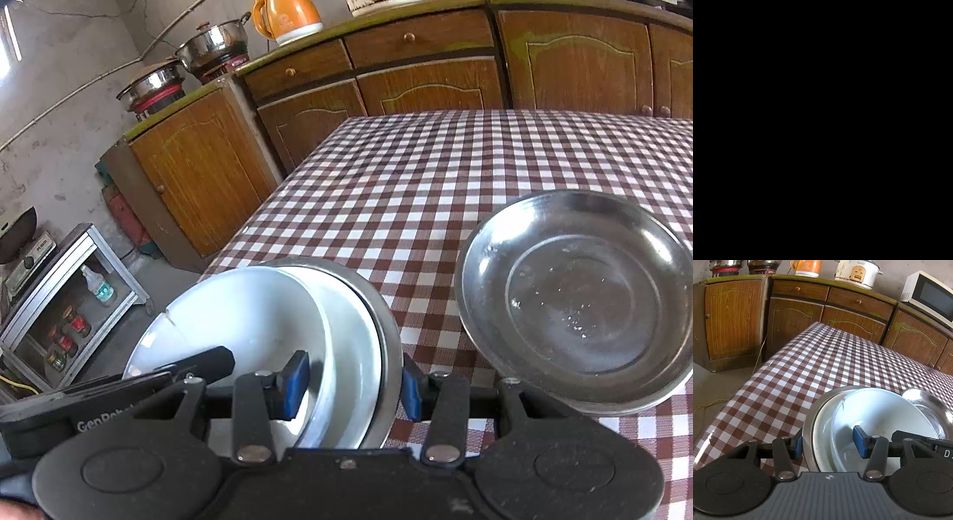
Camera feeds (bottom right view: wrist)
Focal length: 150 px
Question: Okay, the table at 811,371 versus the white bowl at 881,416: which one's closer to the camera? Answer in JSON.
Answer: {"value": "white bowl"}

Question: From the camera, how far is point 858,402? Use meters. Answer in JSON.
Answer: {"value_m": 0.150}

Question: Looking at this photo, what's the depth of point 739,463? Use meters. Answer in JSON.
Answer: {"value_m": 0.062}

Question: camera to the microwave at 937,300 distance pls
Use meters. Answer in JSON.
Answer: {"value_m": 0.570}

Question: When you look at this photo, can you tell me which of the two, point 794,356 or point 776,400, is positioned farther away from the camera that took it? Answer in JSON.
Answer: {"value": "point 794,356"}

